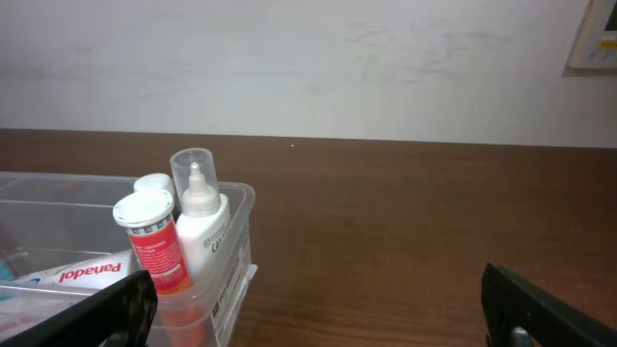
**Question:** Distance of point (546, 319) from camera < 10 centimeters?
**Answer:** Yes

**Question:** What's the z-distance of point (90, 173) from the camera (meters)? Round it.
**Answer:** Roughly 0.53 meters from the viewpoint.

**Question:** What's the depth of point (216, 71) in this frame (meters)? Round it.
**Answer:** About 0.60 meters.

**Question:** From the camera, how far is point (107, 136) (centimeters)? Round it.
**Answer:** 67 centimeters or so.

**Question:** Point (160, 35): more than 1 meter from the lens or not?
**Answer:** No

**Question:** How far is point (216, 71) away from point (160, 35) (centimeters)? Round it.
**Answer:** Around 12 centimeters, point to point.

